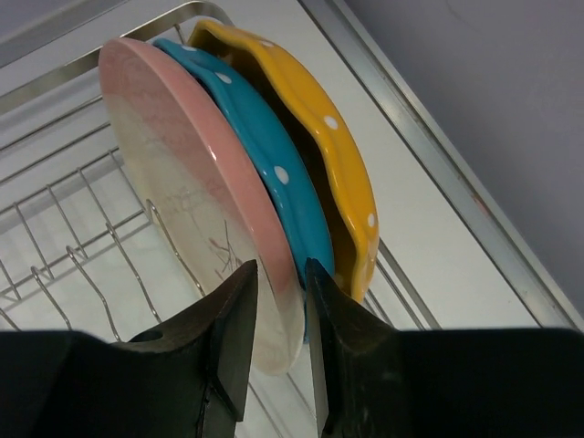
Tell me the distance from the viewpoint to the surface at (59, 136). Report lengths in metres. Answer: Maybe 0.340 m.
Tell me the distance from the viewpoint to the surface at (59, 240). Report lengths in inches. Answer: Estimated at 12.7 in.
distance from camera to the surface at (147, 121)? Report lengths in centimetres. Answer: It's roughly 18.7 cm from the lens.
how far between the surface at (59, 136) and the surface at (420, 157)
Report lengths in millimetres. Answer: Roughly 354 mm.
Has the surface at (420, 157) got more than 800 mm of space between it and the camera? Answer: no
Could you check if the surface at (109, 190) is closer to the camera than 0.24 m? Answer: no
